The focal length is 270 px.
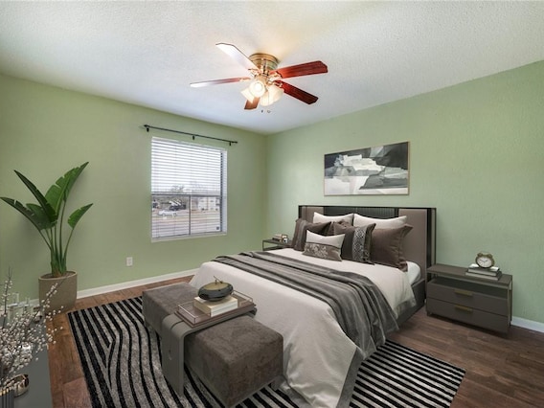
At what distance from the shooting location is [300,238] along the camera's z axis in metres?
3.61

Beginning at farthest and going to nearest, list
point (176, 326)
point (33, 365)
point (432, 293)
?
point (432, 293) > point (176, 326) > point (33, 365)

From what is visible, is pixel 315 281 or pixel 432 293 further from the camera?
pixel 432 293

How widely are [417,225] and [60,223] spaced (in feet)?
14.1

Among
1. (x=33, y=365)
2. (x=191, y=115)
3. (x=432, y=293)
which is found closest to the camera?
(x=33, y=365)

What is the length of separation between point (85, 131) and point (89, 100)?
0.41m

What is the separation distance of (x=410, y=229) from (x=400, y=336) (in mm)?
1174

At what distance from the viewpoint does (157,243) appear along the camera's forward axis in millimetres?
4159

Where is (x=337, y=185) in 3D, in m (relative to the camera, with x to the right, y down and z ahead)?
(1.03, -0.29, 4.15)

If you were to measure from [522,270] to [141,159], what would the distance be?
4.78 m

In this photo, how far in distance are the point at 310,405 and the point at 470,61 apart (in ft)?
10.4

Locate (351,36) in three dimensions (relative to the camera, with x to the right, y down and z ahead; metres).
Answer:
(0.64, -1.36, 2.15)

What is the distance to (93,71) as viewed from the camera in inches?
114

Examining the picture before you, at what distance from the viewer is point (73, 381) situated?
1.90 m

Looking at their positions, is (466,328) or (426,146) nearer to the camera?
(466,328)

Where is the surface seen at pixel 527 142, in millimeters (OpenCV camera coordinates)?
(2482, -601, 2498)

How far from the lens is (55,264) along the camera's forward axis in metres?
3.14

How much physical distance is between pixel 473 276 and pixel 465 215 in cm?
70

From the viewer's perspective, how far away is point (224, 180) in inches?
195

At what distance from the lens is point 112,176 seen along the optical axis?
148 inches

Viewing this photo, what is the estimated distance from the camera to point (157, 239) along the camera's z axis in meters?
4.16

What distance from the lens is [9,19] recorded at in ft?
6.91
